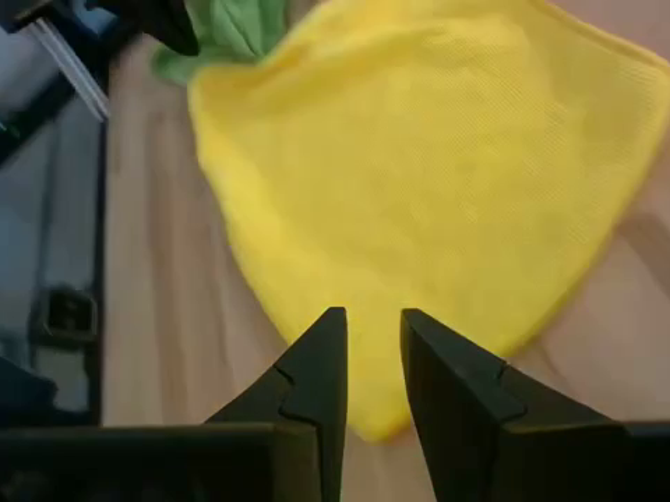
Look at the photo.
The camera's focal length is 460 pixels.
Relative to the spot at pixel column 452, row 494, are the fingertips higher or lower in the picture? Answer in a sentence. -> The fingertips are higher in the picture.
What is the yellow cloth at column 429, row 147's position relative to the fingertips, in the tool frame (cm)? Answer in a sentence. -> Relative to the gripper's fingertips, the yellow cloth is positioned 4.6 cm right, 1.5 cm up and 20.6 cm forward.
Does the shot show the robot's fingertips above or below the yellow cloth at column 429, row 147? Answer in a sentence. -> In the shot, the robot's fingertips are below the yellow cloth at column 429, row 147.
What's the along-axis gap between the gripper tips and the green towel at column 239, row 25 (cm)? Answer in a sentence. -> Along the gripper's pointing direction, the green towel lies ahead of the fingertips by 34.4 cm.
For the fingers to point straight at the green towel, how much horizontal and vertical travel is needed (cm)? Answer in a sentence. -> The end effector points straight at the green towel after shifting 10.0 cm left and 10.1 cm up.
